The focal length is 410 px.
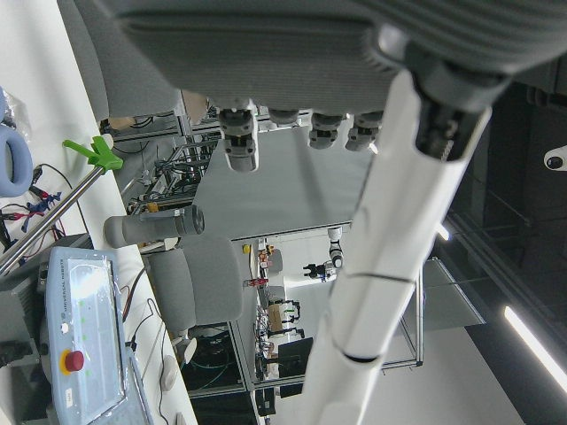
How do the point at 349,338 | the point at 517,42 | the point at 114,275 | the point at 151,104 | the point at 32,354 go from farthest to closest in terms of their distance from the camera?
the point at 151,104
the point at 114,275
the point at 32,354
the point at 349,338
the point at 517,42

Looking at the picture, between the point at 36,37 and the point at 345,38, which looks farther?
the point at 36,37

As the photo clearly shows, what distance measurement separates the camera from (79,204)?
0.887 metres

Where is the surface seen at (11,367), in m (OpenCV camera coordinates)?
(-0.414, 0.238, 0.616)

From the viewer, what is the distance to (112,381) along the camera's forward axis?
0.724 meters

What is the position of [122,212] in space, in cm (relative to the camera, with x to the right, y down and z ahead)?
(-43.4, 0.6, 109.6)

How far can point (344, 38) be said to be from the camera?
0.100 meters

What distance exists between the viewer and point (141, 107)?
56.88 inches

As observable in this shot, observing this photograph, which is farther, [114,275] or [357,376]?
[114,275]

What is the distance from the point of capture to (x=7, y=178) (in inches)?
20.28

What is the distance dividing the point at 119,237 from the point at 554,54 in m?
1.018

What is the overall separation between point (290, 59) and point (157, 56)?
1.72 inches

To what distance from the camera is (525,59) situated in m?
0.075

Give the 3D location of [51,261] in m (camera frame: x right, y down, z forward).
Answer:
(-0.349, 0.076, 0.612)

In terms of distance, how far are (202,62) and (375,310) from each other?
0.136 metres

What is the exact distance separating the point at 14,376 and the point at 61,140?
1.542 feet

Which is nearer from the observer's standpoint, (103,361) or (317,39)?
(317,39)

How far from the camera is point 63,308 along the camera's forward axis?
0.610 metres

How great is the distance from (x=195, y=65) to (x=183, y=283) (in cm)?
192.8

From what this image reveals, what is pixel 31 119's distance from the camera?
0.766m

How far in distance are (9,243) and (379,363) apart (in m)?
0.638

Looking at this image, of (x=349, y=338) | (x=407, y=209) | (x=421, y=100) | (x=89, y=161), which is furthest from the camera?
(x=89, y=161)

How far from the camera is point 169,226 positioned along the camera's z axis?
0.967 meters
